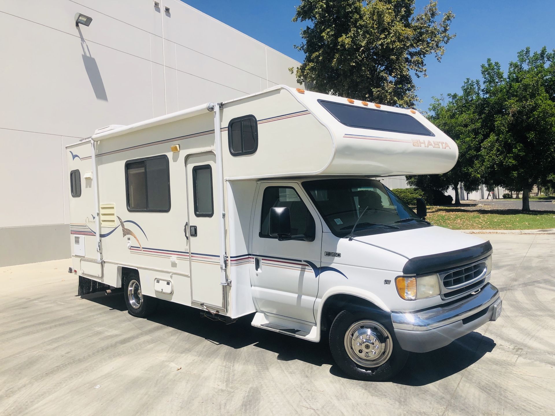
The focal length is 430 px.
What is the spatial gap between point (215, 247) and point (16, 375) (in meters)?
2.75

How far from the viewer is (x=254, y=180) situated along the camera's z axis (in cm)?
534

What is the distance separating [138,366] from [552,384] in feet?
14.6

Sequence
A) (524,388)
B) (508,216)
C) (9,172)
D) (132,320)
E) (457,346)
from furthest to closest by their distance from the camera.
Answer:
(508,216) → (9,172) → (132,320) → (457,346) → (524,388)

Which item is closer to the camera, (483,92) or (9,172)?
(9,172)

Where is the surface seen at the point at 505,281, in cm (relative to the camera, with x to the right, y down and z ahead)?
(453, 146, 864)

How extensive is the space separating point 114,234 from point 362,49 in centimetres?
1563

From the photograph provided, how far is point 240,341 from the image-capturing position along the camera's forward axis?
5859 millimetres

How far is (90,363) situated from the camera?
5355 mm

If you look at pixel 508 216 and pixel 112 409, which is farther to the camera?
pixel 508 216

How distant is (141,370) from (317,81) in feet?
61.0

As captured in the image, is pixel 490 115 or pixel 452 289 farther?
pixel 490 115

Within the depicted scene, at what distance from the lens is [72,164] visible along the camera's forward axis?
27.3 ft

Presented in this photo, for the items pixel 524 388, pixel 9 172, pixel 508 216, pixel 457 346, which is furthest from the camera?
pixel 508 216

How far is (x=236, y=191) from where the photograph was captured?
5363 millimetres

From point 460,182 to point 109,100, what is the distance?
28.3 m

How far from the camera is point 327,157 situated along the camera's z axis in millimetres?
4250

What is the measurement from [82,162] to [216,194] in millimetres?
3874

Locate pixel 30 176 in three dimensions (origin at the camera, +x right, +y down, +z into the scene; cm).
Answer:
(-745, -96, 1311)

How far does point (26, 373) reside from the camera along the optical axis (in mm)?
5152

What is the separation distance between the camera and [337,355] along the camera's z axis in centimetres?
453

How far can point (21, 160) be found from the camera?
12.9 metres

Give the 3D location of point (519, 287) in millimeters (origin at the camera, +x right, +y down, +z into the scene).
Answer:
(4489, 1484, 8062)
